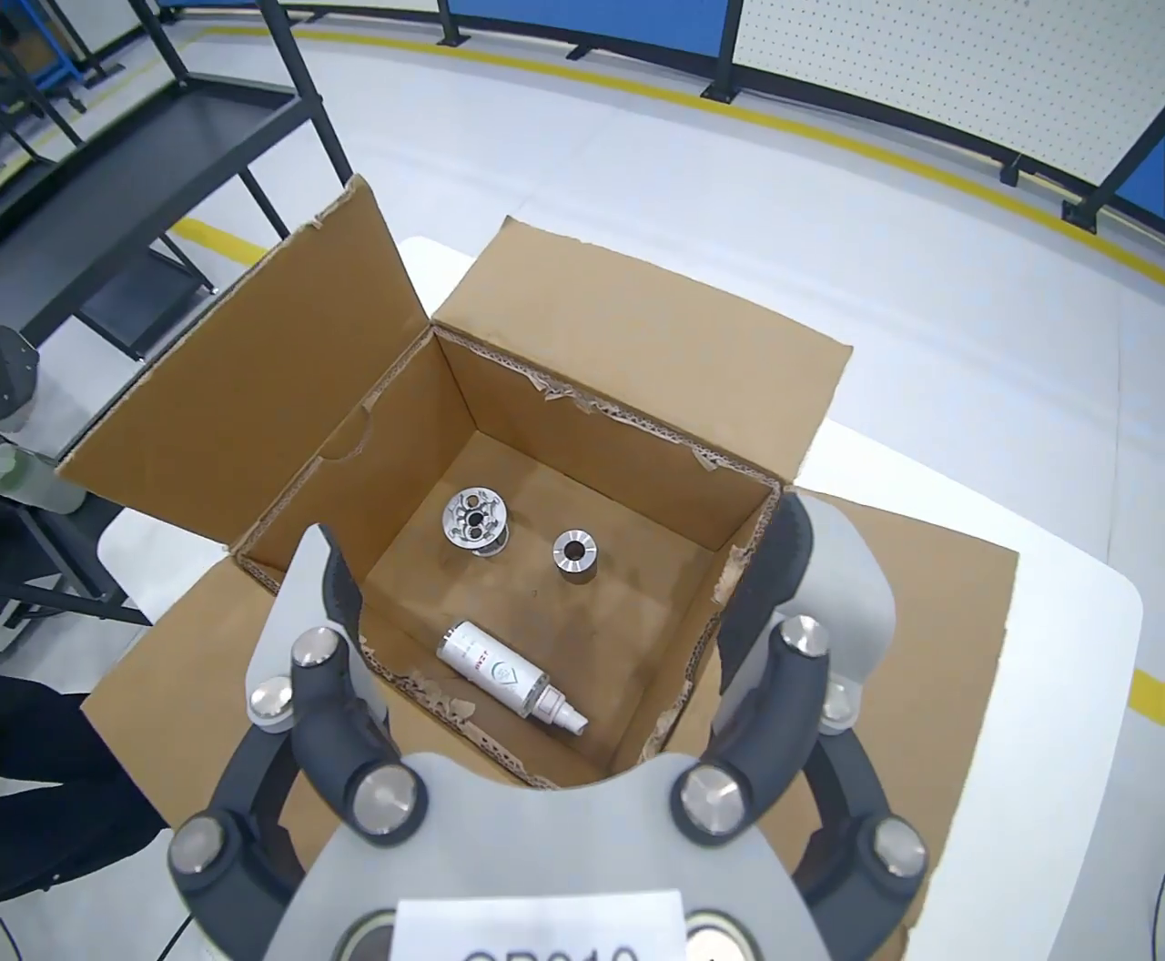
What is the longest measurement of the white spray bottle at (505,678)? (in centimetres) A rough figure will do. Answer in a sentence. From one end to the other, the white spray bottle at (505,678) is roughly 13cm.
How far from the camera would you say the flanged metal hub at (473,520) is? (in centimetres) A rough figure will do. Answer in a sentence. From the viewpoint of this photo, the flanged metal hub at (473,520) is 40cm away.
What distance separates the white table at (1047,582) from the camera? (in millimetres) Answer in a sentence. The white table at (1047,582) lies at roughly 388mm from the camera.
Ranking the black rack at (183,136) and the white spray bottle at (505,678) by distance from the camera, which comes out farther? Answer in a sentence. Ranking the black rack at (183,136) and the white spray bottle at (505,678) by depth, the farther comes out as the black rack.
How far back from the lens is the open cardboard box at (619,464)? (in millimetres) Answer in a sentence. The distance from the camera to the open cardboard box at (619,464) is 381mm.
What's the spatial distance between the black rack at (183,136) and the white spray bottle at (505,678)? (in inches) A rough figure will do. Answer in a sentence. The 3D distance between the black rack at (183,136) and the white spray bottle at (505,678) comes to 33in.
